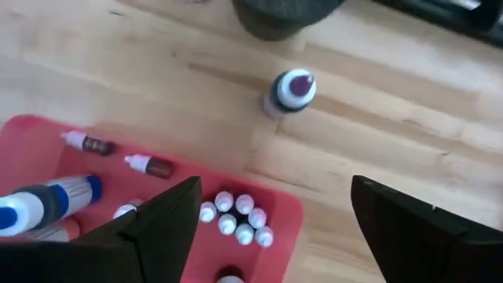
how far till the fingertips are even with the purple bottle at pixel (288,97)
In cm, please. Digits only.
9.7
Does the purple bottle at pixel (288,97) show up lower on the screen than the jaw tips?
no
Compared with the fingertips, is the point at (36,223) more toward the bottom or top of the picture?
bottom
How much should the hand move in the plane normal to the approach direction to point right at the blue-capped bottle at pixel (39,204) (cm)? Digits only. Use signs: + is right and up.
-16.7, -5.0
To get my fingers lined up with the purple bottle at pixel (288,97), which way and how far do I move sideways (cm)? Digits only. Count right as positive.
+1.4
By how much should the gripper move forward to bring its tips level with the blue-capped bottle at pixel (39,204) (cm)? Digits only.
5.9
